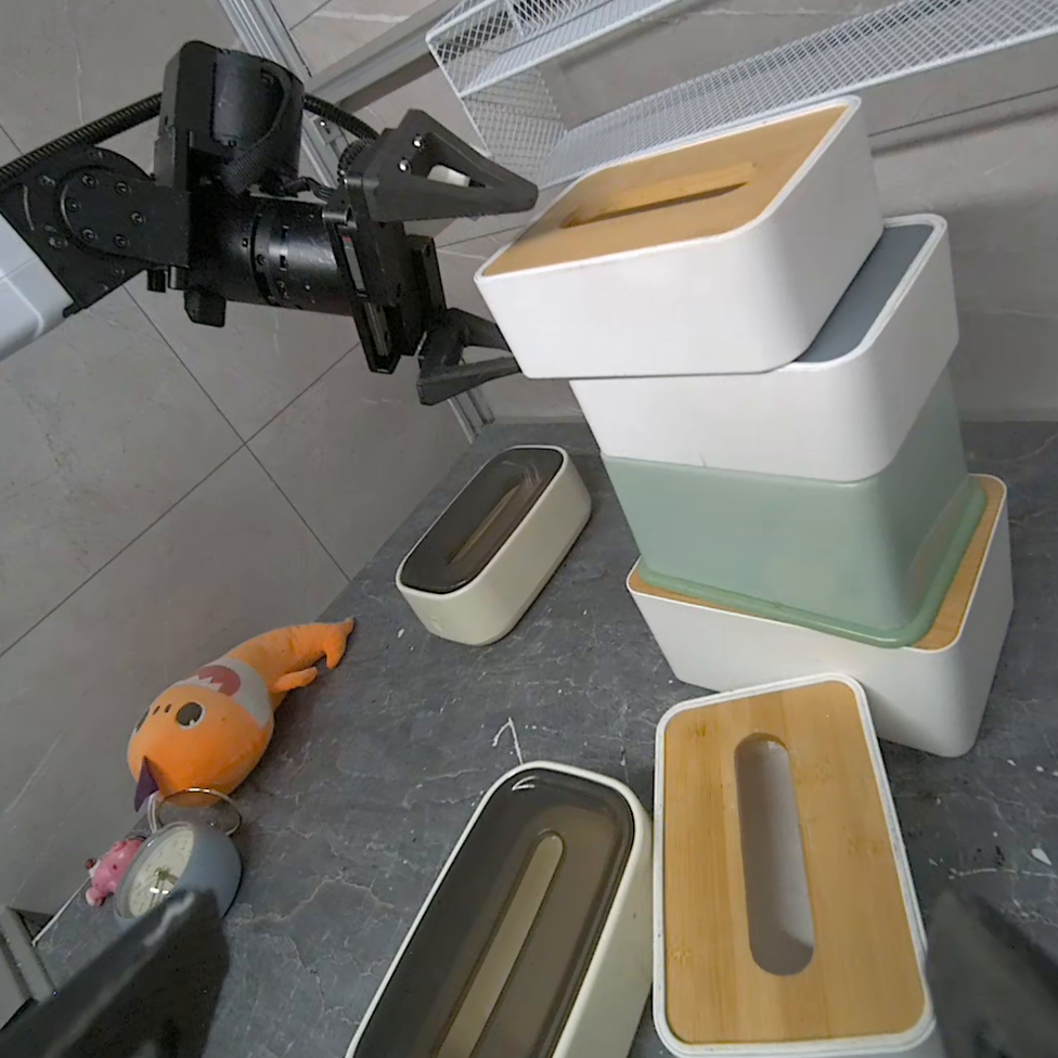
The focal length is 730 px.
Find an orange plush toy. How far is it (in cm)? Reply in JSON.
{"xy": [201, 738], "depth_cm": 61.9}
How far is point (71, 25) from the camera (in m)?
0.681
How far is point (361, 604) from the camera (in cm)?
80.7
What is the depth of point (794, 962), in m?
0.334
